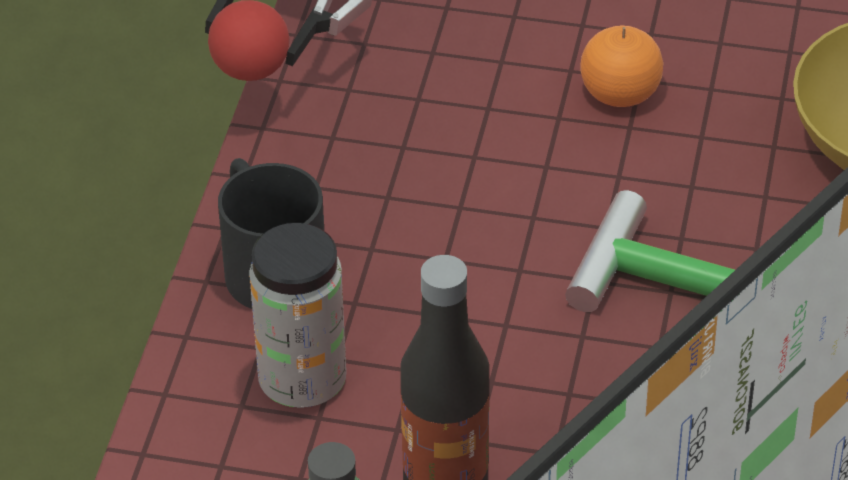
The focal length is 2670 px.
what is distance between the bottle at pixel column 444, row 383 and the spot at column 414, row 236
=> Estimated: 1.1 ft.
What's the length of the vector from the jar at pixel column 298, row 315 to the spot at column 223, row 24?
=> Around 1.0 ft, point to point.
Estimate the true distance between the spot at column 341, row 12 and the spot at column 529, row 255.
=> Somewhere around 0.8 ft.
Find the real distance, not the image one, between the spot at column 316, row 281 and the spot at column 209, row 151.
=> That's roughly 4.1 ft.
Has the jar at pixel column 298, row 315 got more than 2.9 ft of space between it and the camera? (Y/N)
=> Y
which of the spot at column 414, row 236 and the bottle at pixel column 444, row 383 does the camera see from farther away
=> The spot at column 414, row 236 is further.
What's the camera depth reading for the spot at column 249, row 423?
=> I'd say 6.4 ft.
